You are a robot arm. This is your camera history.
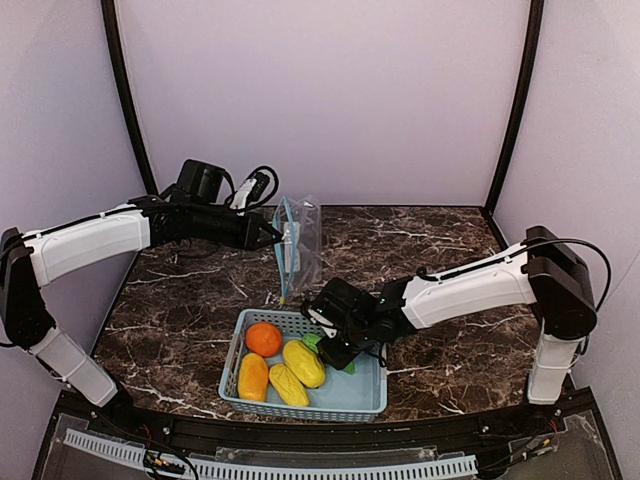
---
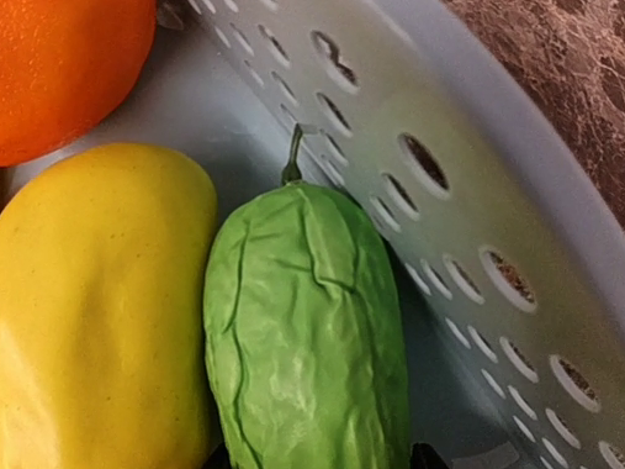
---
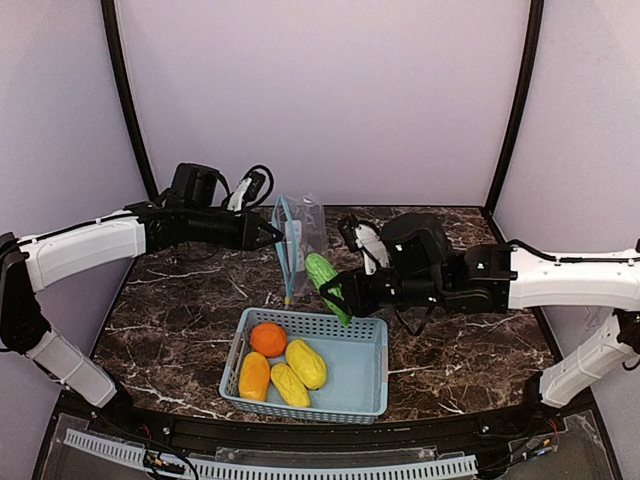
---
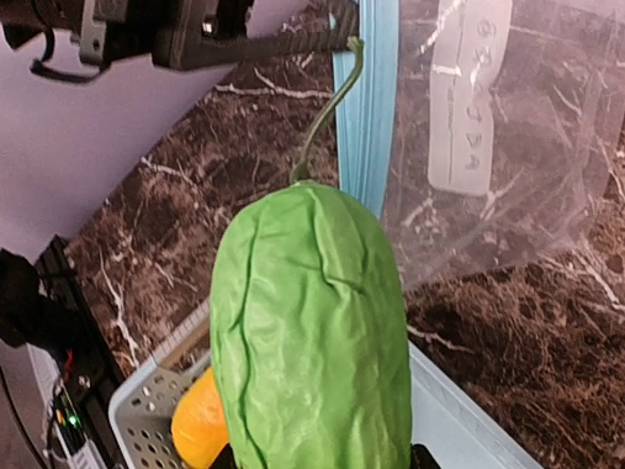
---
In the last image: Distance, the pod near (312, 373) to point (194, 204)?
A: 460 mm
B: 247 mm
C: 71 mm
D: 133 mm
A: 460 mm
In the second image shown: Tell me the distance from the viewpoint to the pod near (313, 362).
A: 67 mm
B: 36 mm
A: 67 mm
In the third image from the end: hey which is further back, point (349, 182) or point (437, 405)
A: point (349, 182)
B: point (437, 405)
B: point (437, 405)
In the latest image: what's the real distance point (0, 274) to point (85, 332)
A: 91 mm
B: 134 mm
B: 134 mm
